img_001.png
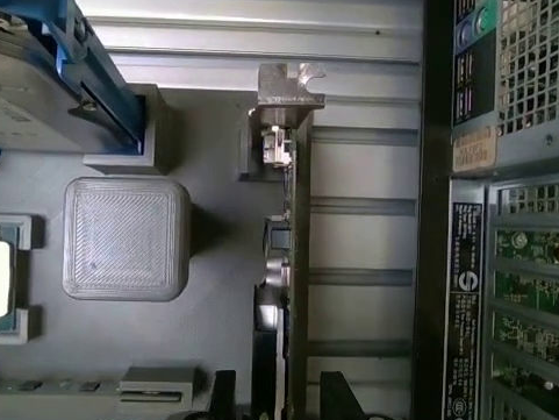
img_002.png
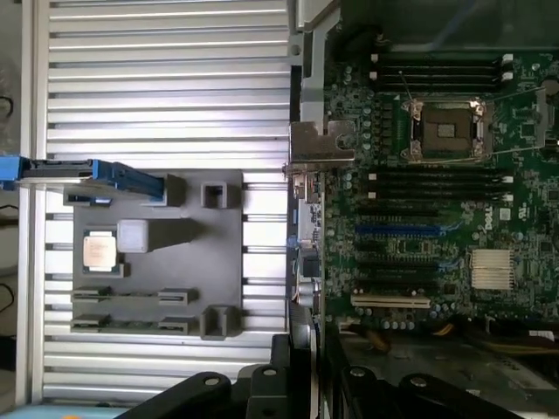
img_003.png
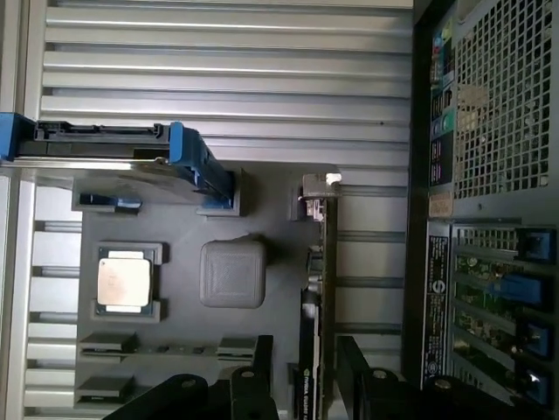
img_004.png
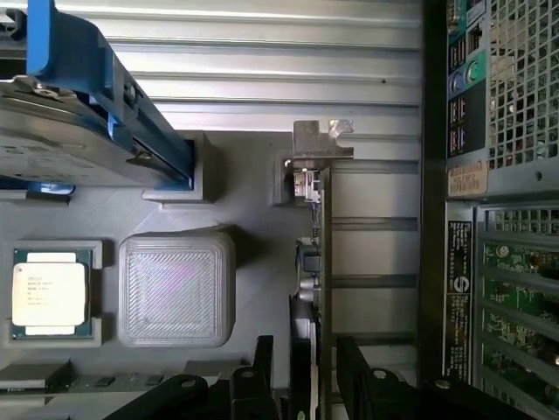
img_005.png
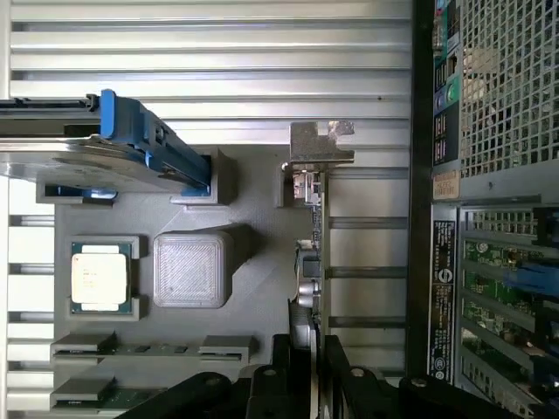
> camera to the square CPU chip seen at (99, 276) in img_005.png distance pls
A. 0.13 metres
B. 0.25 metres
B
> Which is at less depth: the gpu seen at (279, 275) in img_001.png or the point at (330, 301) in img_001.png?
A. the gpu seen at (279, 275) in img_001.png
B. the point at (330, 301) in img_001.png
A
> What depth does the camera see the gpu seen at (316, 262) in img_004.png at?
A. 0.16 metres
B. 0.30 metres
A
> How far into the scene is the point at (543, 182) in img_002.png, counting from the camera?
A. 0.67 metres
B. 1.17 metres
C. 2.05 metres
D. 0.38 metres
D
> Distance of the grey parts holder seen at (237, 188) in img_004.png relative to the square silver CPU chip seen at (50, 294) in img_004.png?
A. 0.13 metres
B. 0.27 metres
A
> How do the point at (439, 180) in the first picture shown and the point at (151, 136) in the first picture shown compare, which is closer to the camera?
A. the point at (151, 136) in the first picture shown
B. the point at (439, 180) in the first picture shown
A
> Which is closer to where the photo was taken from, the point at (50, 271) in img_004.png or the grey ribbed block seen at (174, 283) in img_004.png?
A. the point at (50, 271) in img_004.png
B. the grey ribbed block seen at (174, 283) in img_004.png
B
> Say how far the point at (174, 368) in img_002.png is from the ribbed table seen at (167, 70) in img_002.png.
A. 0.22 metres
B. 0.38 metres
B
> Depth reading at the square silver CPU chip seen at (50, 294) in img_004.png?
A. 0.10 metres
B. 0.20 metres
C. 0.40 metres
B
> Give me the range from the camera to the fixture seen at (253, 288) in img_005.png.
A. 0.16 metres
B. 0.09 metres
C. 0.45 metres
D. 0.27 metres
D
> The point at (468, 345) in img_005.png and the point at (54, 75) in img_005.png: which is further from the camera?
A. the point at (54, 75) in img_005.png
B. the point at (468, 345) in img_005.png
A
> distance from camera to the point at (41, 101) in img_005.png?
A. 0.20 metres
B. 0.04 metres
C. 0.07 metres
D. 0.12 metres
D
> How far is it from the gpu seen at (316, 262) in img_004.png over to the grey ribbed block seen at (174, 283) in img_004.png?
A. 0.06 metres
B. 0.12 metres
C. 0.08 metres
C
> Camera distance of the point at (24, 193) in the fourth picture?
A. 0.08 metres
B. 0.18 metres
B
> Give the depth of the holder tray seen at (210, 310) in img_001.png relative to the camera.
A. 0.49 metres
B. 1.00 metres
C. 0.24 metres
C
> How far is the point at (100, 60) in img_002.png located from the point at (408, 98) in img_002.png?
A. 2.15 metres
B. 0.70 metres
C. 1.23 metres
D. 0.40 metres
D
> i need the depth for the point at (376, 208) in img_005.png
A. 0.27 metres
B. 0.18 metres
A
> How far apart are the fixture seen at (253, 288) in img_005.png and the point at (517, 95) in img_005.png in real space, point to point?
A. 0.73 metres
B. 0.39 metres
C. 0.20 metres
C
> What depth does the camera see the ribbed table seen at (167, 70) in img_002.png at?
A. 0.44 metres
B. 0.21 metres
A
